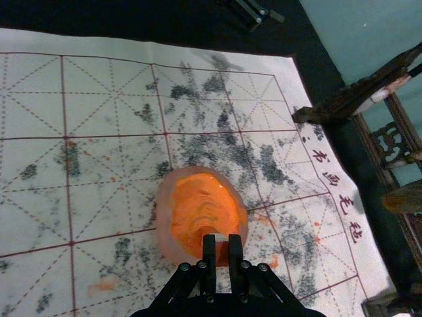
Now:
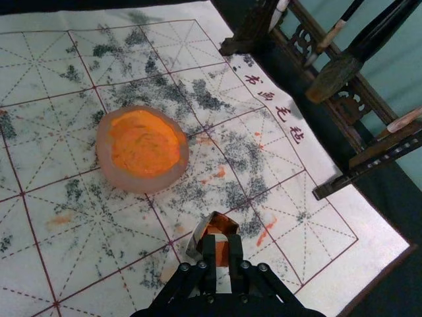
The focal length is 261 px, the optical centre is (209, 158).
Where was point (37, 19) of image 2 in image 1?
[126, 47]
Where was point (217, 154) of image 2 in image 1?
[273, 239]
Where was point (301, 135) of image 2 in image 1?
[360, 233]
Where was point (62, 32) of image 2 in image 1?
[146, 64]
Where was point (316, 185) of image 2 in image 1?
[366, 297]
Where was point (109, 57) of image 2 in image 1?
[185, 101]
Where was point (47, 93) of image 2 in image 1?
[118, 130]
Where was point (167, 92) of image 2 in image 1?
[235, 153]
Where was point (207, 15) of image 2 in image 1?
[286, 73]
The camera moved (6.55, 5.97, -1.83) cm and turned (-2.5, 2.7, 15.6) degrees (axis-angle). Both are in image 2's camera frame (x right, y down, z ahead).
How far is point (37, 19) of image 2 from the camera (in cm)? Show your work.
Match in image 1: (126, 47)
Lens distortion: small
With the camera's turn undone = (126, 47) rotated by (2.5, -2.7, -15.6) degrees = (81, 60)
Parallax in x = 81 - 37 = 44 px
Pixels from centre = 81 - 209 = -128 px
Depth = (focal length × move right - pixels from centre × move ahead) / parallax = (261 × 6.55 - (-128) × (-1.83)) / 44 = (1709.55 - 234.24) / 44 = 1475.31 / 44 = 33.5 cm
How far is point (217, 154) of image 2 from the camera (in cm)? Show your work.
Match in image 1: (273, 239)
Lens distortion: small
With the camera's turn undone = (273, 239) rotated by (2.5, -2.7, -15.6) degrees = (277, 208)
Parallax in x = 277 - 217 = 60 px
Pixels from centre = 277 - 209 = 68 px
Depth = (focal length × move right - pixels from centre × move ahead) / parallax = (261 × 6.55 - 68 × (-1.83)) / 60 = (1709.55 - (-124.44)) / 60 = 1833.99 / 60 = 30.6 cm
